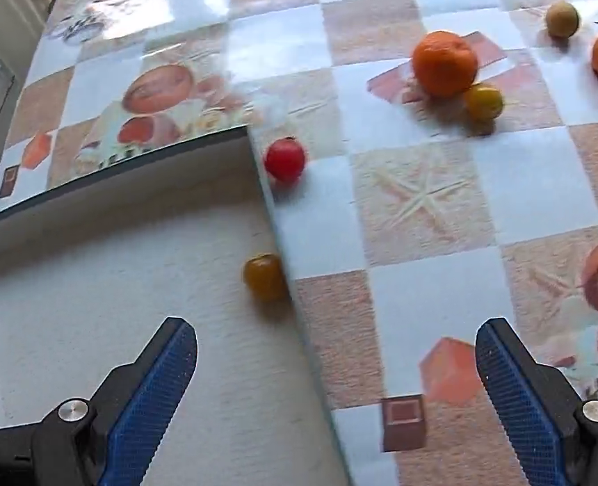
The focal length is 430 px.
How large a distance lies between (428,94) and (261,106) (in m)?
0.098

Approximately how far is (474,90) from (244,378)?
0.187 metres

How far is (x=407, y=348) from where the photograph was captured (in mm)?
187

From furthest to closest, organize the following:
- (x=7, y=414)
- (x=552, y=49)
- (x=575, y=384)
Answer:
(x=552, y=49) > (x=7, y=414) > (x=575, y=384)

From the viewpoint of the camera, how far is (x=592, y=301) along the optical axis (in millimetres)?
176

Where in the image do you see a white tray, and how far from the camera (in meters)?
(67, 311), 0.215 meters

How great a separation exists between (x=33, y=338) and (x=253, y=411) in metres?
0.139

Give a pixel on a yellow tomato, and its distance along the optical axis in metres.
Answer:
(263, 277), 0.191 metres

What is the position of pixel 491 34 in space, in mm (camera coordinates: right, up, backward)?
(126, 137, -238)

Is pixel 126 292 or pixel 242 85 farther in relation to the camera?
pixel 242 85

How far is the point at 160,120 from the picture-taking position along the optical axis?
0.827 feet

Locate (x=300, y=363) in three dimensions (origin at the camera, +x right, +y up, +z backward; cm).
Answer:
(0.0, -5.5, -18.9)

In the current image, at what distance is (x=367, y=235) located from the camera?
208 mm

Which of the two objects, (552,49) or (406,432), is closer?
(406,432)

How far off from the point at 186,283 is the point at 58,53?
0.253 meters

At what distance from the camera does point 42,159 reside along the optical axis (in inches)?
10.27

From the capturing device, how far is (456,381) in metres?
0.178

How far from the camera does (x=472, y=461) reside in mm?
164

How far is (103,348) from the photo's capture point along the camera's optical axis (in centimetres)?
20.4
